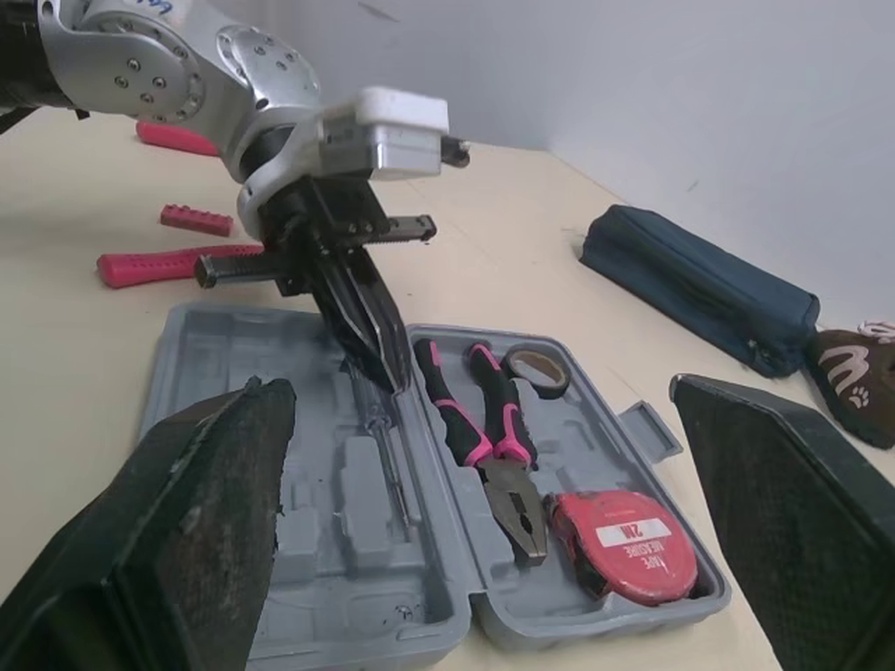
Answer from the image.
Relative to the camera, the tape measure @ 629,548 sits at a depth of 9 in.
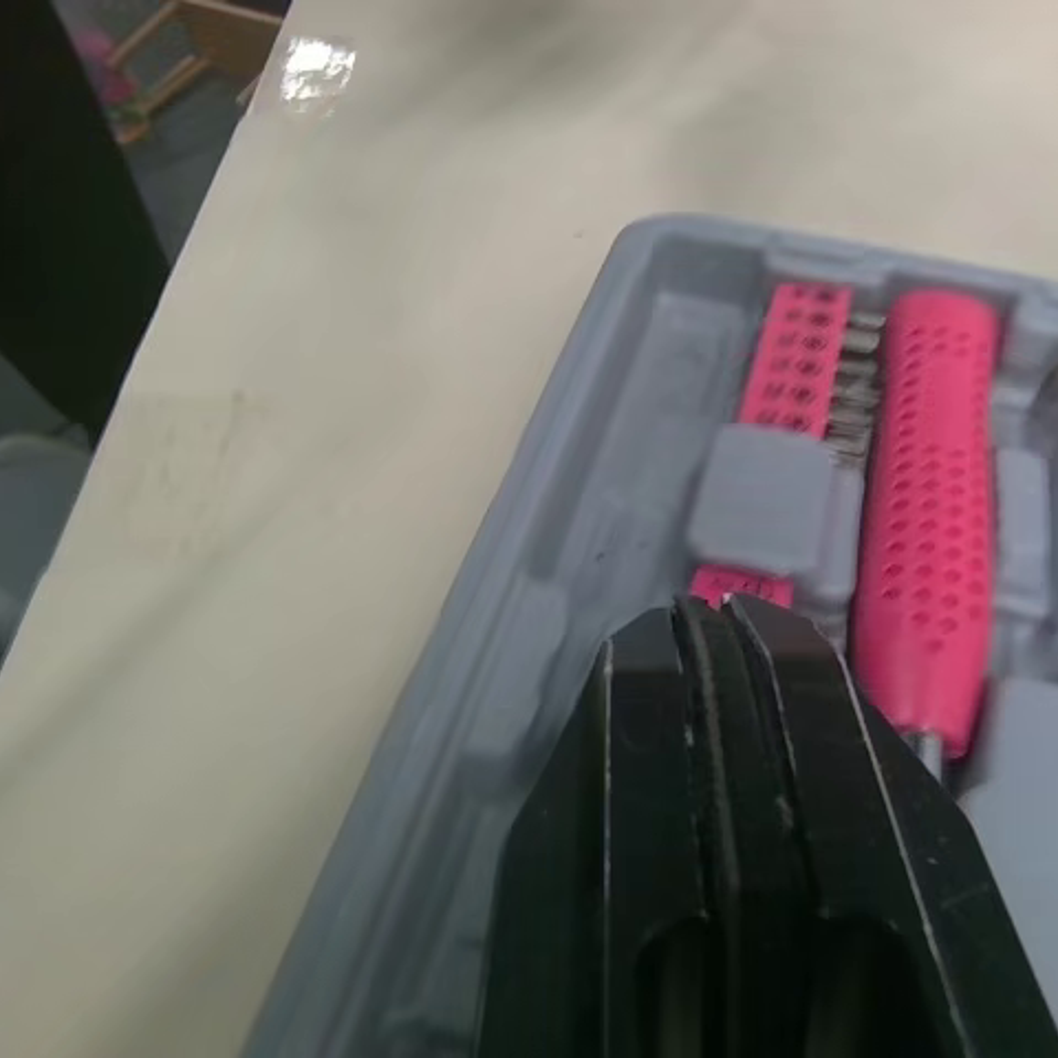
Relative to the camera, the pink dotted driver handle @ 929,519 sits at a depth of 5 in.
